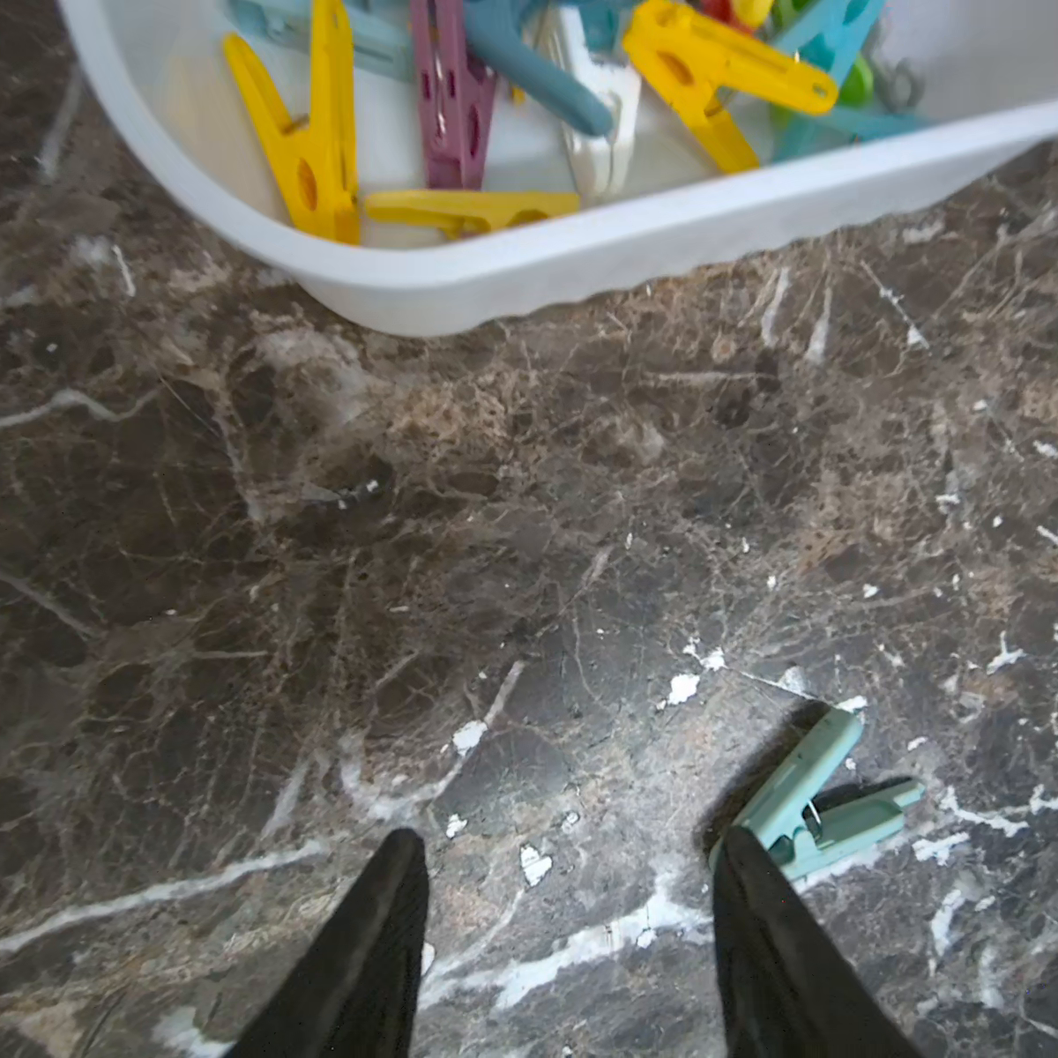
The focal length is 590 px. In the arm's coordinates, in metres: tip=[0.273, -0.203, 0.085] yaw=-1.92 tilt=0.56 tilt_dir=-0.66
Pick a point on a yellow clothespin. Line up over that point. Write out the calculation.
Yellow clothespin: at (696, 56)
Where the gripper would land: (519, 737)
Gap right in the picture ~ 0.042 m
Gap up in the picture ~ 0.166 m
Picture right, in the arm's axes = (cos(yaw), sin(yaw)) = (cos(-1.92), sin(-1.92)) = (-0.342, -0.940)
Picture up, in the arm's axes = (-sin(yaw), cos(yaw)) = (0.940, -0.342)
Move = gap right * picture right + gap up * picture up = 0.042 * (-0.342, -0.940) + 0.166 * (0.940, -0.342) = (0.142, -0.096) m
Goal = tip + move = (0.273, -0.203) + (0.142, -0.096) = (0.415, -0.299) m
Length of the move = sqrt(0.142**2 + (-0.096)**2) = 0.171 m
Already lined up (within 0.02 m)? 0.171 >= 0.02, so no
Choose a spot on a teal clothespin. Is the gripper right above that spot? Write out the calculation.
Teal clothespin: at (808, 839)
Where the gripper would land: (519, 737)
Gap right in the picture ~ 0.080 m
Gap up in the picture ~ -0.027 m
Picture right, in the arm's axes = (cos(yaw), sin(yaw)) = (cos(-1.92), sin(-1.92)) = (-0.342, -0.940)
Picture up, in the arm's axes = (-sin(yaw), cos(yaw)) = (0.940, -0.342)
Move = gap right * picture right + gap up * picture up = 0.080 * (-0.342, -0.940) + (-0.027) * (0.940, -0.342) = (-0.053, -0.066) m
Goal = tip + move = (0.273, -0.203) + (-0.053, -0.066) = (0.220, -0.269) m
Length of the move = sqrt((-0.053)**2 + (-0.066)**2) = 0.085 m
Lined up (within 0.02 m)? 0.085 >= 0.02, so no
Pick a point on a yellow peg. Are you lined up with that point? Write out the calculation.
Yellow peg: at (455, 211)
Where the gripper would land: (519, 737)
Gap right in the picture ~ -0.018 m
Gap up in the picture ~ 0.129 m
Picture right, in the arm's axes = (cos(yaw), sin(yaw)) = (cos(-1.92), sin(-1.92)) = (-0.342, -0.940)
Picture up, in the arm's axes = (-sin(yaw), cos(yaw)) = (0.940, -0.342)
Move = gap right * picture right + gap up * picture up = -0.018 * (-0.342, -0.940) + 0.129 * (0.940, -0.342) = (0.127, -0.027) m
Goal = tip + move = (0.273, -0.203) + (0.127, -0.027) = (0.400, -0.230) m
Length of the move = sqrt(0.127**2 + (-0.027)**2) = 0.130 m
Lined up (within 0.02 m)? 0.130 >= 0.02, so no
